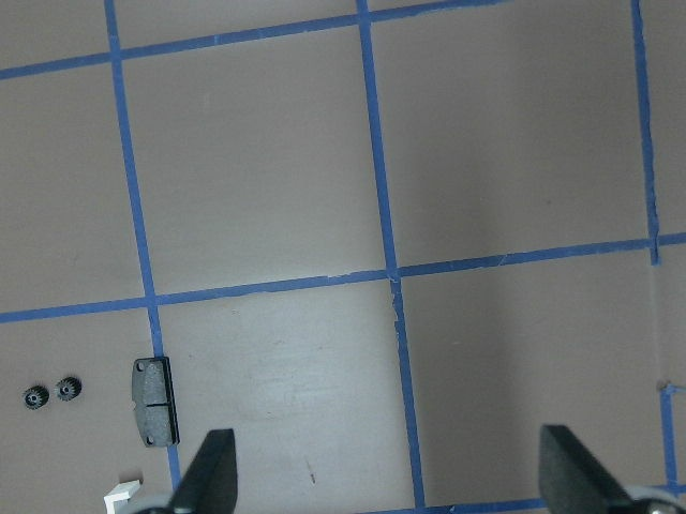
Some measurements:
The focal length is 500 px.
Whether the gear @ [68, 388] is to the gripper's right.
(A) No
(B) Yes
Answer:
A
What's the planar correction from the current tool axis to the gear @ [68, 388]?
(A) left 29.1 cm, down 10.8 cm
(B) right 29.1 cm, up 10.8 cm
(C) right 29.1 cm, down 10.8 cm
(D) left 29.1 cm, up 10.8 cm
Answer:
A
